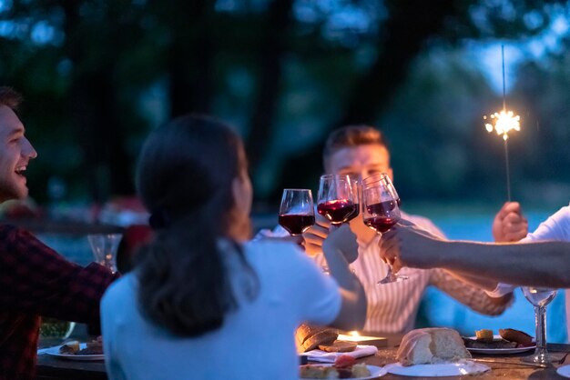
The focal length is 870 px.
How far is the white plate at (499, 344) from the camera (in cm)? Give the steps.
Opposite edges: (465, 344), (535, 344)
Actual size ≈ 22.6 cm
Size in pixels = 535 - 465 = 70 px
Depth = focal length * actual size / size in pixels = 870 * 22.6 / 70 = 280.9 cm
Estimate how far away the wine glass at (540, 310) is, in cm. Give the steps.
Opposite edges: (540, 288), (534, 364)
Actual size ≈ 23.6 cm
Size in pixels = sqrt((540 - 534)^2 + (364 - 288)^2) = 76 px
Depth = focal length * actual size / size in pixels = 870 * 23.6 / 76 = 270.2 cm
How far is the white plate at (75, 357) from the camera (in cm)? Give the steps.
Opposite edges: (43, 353), (103, 353)
Actual size ≈ 19.6 cm
Size in pixels = 103 - 43 = 60 px
Depth = focal length * actual size / size in pixels = 870 * 19.6 / 60 = 284.2 cm
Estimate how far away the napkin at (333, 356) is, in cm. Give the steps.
Opposite edges: (300, 356), (376, 347)
Actual size ≈ 24.5 cm
Size in pixels = sqrt((376 - 300)^2 + (356 - 347)^2) = 77 px
Depth = focal length * actual size / size in pixels = 870 * 24.5 / 77 = 276.8 cm
